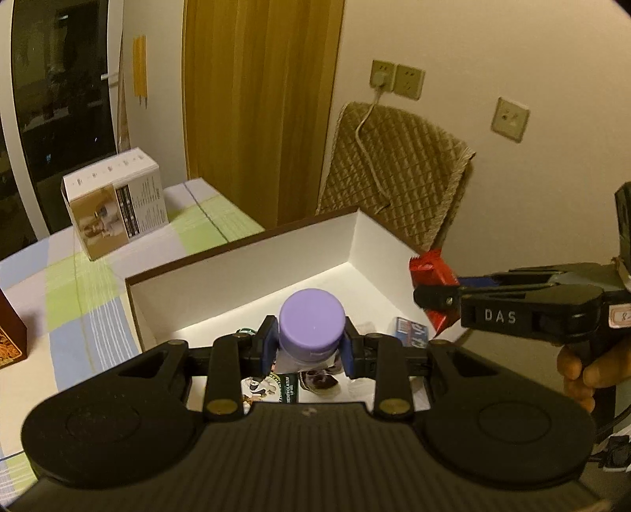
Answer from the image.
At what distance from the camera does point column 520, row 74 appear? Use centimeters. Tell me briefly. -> Point column 520, row 74 has a depth from the camera of 46 centimeters.
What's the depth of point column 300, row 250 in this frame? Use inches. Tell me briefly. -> In camera coordinates, point column 300, row 250 has a depth of 17 inches.
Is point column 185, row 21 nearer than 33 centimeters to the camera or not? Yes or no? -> No
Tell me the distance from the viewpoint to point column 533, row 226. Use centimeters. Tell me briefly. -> The z-distance from the camera to point column 533, row 226 is 59 centimeters.
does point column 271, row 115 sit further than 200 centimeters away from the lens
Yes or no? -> No
